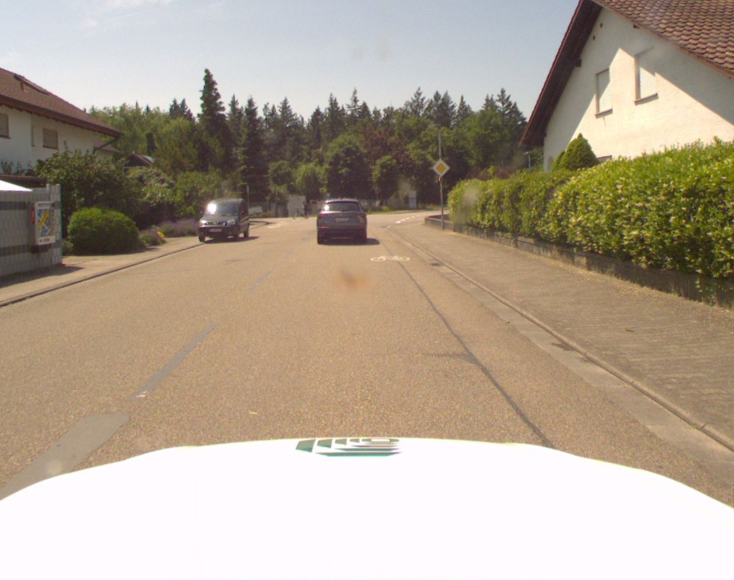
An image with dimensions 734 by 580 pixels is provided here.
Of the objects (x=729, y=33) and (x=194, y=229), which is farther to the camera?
(x=194, y=229)

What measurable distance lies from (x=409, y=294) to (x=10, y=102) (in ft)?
59.6

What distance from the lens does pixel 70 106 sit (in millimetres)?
30409

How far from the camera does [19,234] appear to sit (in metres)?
14.3

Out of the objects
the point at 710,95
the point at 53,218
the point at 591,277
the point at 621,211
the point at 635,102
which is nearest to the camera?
the point at 621,211

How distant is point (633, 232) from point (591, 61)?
1372cm

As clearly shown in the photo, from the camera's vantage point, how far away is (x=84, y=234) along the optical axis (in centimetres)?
1974

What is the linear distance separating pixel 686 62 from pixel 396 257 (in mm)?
8610

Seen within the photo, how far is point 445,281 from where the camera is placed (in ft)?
39.0

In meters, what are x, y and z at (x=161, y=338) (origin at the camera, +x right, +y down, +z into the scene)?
(-2.36, 0.52, 7.27)

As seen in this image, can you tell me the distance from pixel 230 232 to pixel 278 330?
18729 millimetres

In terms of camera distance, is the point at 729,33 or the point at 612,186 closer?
the point at 612,186

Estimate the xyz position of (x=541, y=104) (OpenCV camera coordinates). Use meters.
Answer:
(6.83, -7.20, 24.47)

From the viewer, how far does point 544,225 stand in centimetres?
1416

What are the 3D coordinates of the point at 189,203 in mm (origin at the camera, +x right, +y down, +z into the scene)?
(-10036, -4815, 34723)

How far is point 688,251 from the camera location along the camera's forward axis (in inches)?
330

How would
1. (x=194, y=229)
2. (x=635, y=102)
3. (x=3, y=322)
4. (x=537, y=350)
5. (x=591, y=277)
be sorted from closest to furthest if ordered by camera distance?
1. (x=537, y=350)
2. (x=3, y=322)
3. (x=591, y=277)
4. (x=635, y=102)
5. (x=194, y=229)

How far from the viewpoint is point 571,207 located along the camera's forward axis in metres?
12.4

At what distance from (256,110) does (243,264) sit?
58.9 m

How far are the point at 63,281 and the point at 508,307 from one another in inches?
367

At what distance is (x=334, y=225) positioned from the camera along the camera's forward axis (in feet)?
70.4

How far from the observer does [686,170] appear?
8.38m

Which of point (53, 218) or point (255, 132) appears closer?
point (53, 218)
